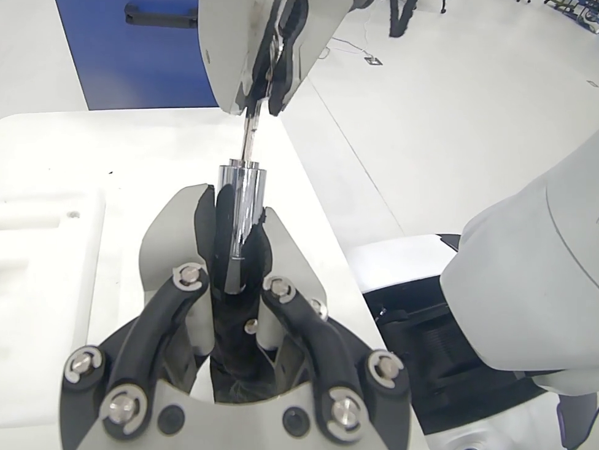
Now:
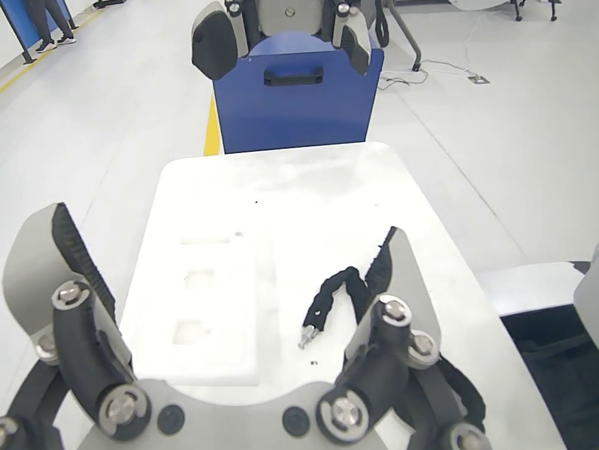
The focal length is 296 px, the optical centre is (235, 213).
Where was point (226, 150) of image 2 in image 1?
[89, 107]
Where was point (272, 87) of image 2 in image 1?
[136, 26]
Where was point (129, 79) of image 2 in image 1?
[1, 18]
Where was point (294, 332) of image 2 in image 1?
hidden
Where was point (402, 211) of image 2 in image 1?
[279, 185]
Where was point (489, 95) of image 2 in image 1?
[381, 76]
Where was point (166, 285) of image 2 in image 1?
out of view
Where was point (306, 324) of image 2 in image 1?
hidden
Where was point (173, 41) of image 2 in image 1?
out of view
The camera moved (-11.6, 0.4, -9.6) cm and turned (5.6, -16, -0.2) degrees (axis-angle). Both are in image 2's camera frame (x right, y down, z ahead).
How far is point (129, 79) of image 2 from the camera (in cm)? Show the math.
Same point in image 1: (1, 18)
Lens distortion: too large to triangulate
Estimated depth ~ 278.7 cm
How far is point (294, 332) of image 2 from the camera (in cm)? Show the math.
Same point in image 1: hidden, so can't triangulate
Estimated depth ~ 44.9 cm
